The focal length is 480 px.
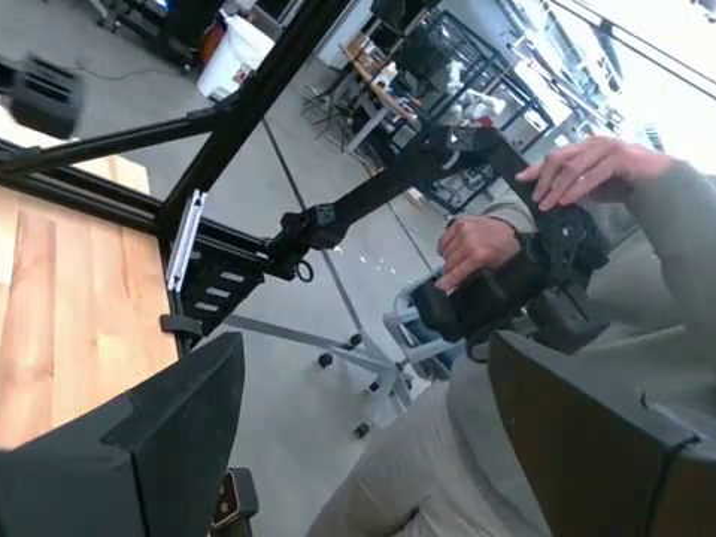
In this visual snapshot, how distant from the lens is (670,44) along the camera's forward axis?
4.083 meters

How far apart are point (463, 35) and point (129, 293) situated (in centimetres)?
499.8

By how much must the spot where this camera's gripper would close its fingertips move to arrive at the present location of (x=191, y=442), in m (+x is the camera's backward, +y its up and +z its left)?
(0.036, -0.007, 0.029)

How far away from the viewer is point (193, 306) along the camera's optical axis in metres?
0.860

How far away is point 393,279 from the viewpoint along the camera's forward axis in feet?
12.031

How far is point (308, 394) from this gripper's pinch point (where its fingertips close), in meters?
2.086

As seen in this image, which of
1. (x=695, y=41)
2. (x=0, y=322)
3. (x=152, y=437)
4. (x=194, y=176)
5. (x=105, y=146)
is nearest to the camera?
(x=152, y=437)

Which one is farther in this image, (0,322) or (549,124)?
(549,124)

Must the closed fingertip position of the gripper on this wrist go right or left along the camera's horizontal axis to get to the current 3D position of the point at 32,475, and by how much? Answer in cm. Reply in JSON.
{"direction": "left", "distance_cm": 3.1}

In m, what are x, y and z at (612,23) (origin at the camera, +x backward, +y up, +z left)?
(-4.260, 2.100, -2.168)

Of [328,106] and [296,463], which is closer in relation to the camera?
[296,463]

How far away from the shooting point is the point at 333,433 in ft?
6.754

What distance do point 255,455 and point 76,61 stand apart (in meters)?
2.560

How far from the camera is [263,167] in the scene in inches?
144.20

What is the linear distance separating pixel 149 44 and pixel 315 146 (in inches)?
66.98

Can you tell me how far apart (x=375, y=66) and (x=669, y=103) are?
2.631 m

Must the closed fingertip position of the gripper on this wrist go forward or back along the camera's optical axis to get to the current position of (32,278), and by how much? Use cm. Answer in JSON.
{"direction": "forward", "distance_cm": 41.5}

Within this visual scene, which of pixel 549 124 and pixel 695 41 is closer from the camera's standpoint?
pixel 695 41

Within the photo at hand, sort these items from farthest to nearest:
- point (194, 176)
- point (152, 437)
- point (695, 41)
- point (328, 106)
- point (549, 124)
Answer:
point (328, 106) > point (549, 124) > point (695, 41) > point (194, 176) > point (152, 437)

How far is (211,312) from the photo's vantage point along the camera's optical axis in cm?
88.5

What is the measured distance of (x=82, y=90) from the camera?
265 mm

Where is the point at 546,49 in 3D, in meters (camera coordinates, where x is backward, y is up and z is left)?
(-4.767, 2.106, -1.809)

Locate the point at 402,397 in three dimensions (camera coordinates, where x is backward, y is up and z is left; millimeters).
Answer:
(-2544, -676, -226)

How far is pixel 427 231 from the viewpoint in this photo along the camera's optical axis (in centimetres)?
509.6

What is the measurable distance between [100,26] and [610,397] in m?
4.177

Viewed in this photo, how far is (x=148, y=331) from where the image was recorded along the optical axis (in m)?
0.595

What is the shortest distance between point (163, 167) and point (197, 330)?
2275mm
